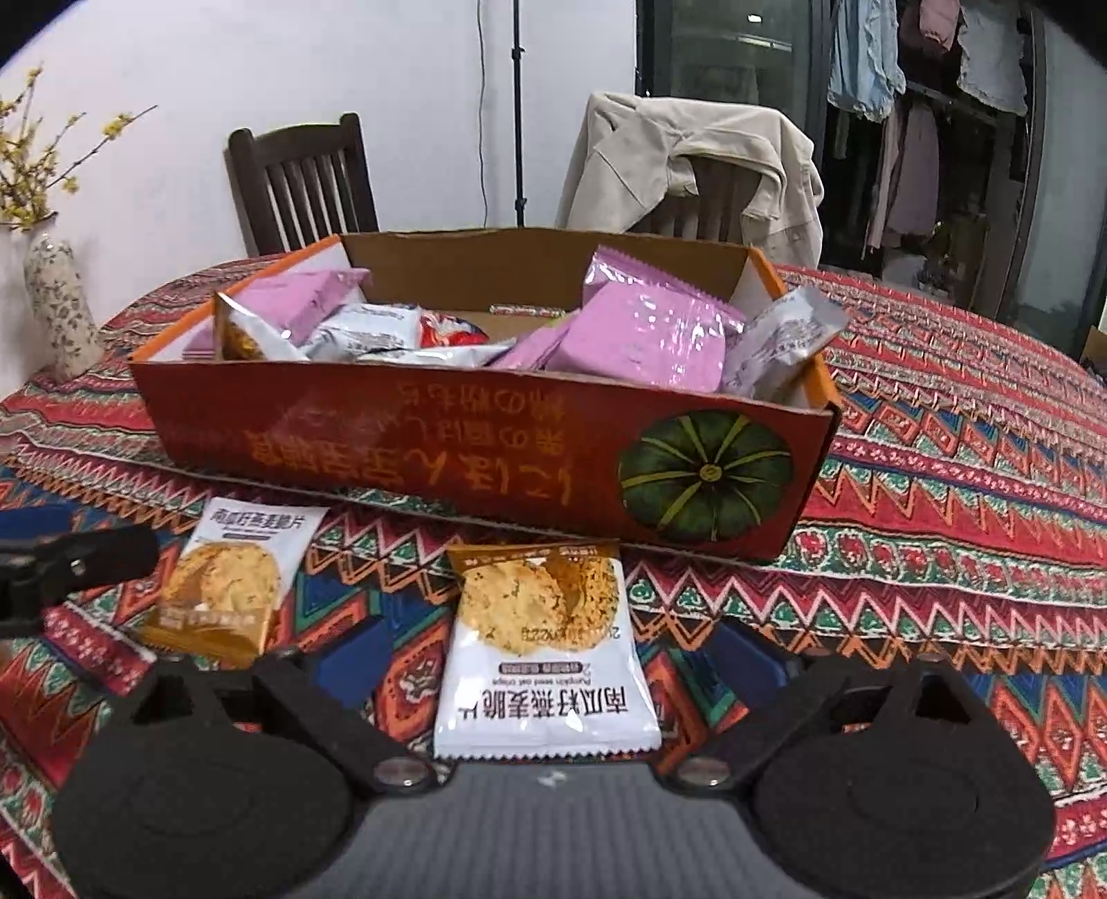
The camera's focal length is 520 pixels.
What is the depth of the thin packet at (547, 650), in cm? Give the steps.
True size: about 5.7 cm
Opposite edges: (449, 652), (634, 649)
Size in the image = sqrt((634 - 449)^2 + (652 - 649)^2) = 185 px
Depth = focal length * true size / size in the image = 520 * 5.7 / 185 = 16.0 cm
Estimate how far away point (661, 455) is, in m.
0.164
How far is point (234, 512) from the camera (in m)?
0.200
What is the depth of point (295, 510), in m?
0.204
